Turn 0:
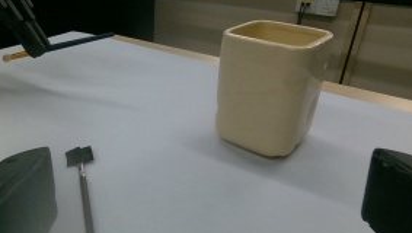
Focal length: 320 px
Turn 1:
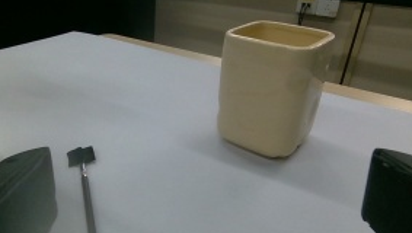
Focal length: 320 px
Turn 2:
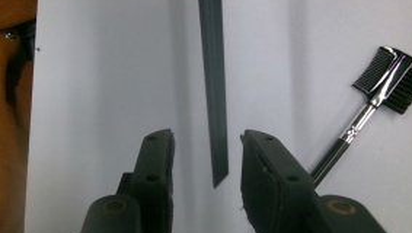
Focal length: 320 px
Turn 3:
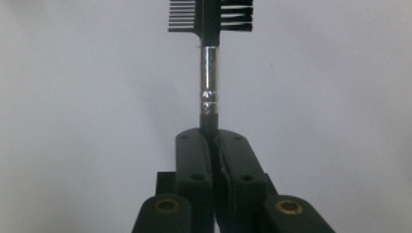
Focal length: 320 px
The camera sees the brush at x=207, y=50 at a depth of 94 mm.
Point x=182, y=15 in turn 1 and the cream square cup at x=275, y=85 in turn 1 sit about 1599 mm from each other.
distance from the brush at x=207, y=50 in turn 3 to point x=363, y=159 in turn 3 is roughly 123 mm
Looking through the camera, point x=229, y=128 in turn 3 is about 187 mm away.
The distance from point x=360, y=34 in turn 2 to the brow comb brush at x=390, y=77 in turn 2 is 25 mm.
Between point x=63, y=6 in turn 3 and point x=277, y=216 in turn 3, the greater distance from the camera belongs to point x=63, y=6 in turn 3.
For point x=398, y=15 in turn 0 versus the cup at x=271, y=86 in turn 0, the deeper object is point x=398, y=15 in turn 0.
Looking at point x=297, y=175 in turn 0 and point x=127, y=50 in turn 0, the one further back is point x=127, y=50 in turn 0.
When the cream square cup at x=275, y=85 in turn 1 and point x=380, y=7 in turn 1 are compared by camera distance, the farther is point x=380, y=7 in turn 1.
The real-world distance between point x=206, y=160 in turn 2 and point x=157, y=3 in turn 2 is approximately 86 mm.
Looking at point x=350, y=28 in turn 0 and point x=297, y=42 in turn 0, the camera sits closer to point x=297, y=42 in turn 0.
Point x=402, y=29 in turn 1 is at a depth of 1337 mm.
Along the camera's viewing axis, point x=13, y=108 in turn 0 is 371 mm out.
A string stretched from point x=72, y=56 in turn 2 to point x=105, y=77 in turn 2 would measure 23 mm.
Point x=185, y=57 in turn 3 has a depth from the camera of 208 mm.
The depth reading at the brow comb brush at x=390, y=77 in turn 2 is 155 mm.
